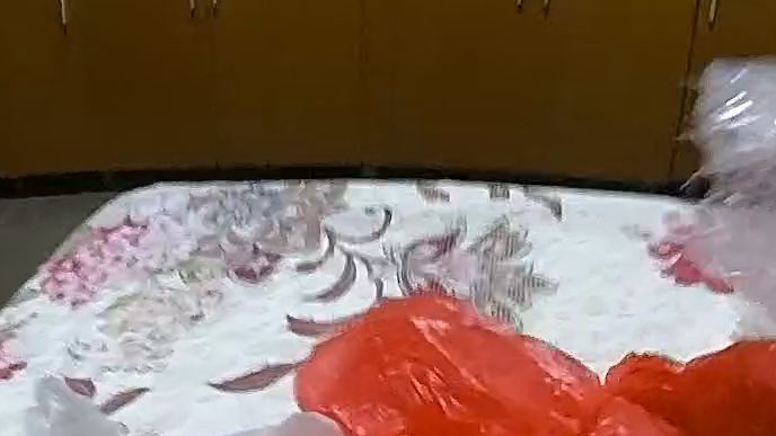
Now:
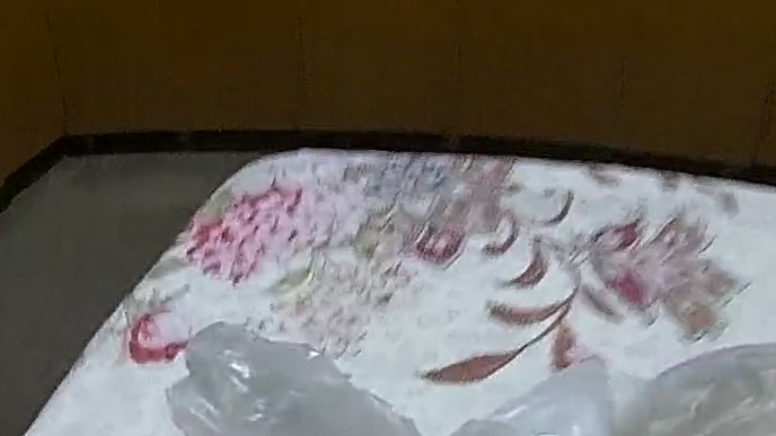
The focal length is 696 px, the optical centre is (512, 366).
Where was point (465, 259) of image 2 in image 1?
[279, 277]
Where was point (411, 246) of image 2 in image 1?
[232, 267]
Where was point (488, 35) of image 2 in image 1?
[399, 65]
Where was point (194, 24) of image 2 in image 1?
[116, 64]
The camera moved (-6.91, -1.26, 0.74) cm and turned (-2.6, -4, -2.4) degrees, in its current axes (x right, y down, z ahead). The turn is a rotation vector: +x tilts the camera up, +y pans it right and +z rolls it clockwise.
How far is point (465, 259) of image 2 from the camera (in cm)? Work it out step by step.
Match in image 1: (279, 277)
Lens distortion: too large to triangulate
Depth by eye ≈ 33.2 cm
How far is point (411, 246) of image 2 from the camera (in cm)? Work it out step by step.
Match in image 1: (232, 267)
Lens distortion: too large to triangulate
Depth by eye ≈ 33.9 cm
